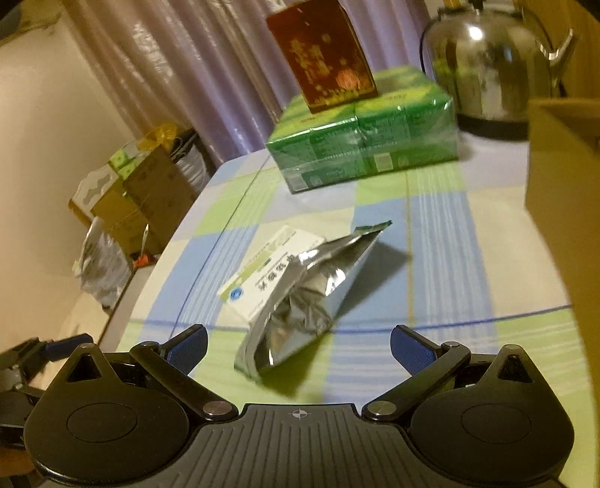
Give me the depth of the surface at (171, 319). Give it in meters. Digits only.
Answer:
0.357
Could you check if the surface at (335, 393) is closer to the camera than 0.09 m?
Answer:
no
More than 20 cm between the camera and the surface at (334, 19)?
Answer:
yes
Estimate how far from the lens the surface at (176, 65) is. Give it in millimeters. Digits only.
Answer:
1126
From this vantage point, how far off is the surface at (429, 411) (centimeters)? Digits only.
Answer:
5.2
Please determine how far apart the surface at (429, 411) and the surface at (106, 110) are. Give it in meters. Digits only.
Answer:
2.112
